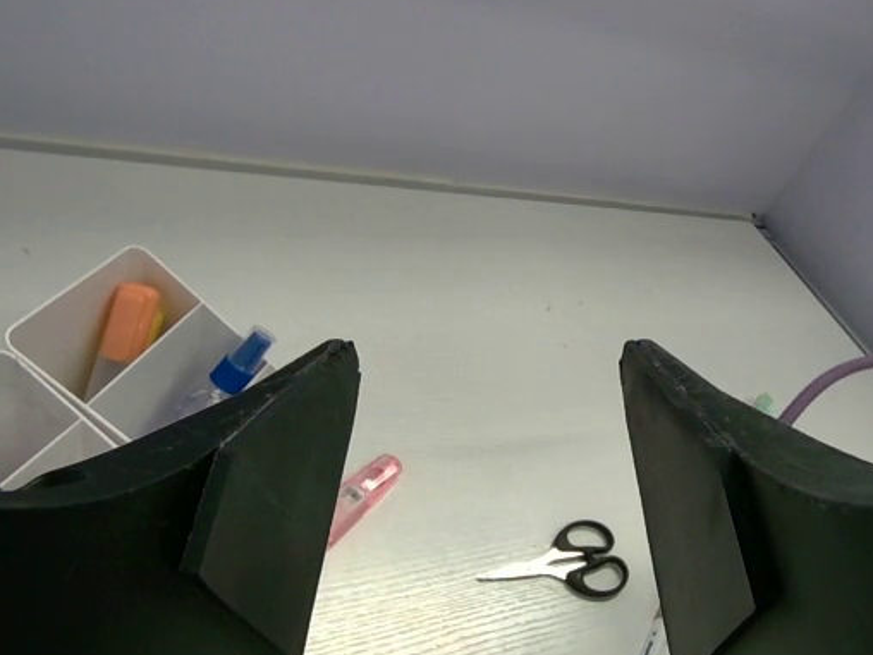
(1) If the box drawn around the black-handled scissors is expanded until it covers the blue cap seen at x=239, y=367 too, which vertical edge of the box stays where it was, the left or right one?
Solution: right
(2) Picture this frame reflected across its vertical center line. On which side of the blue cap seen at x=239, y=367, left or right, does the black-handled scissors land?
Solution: left
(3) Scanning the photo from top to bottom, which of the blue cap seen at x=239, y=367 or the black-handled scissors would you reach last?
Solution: the black-handled scissors
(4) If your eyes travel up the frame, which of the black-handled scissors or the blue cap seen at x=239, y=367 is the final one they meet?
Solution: the blue cap
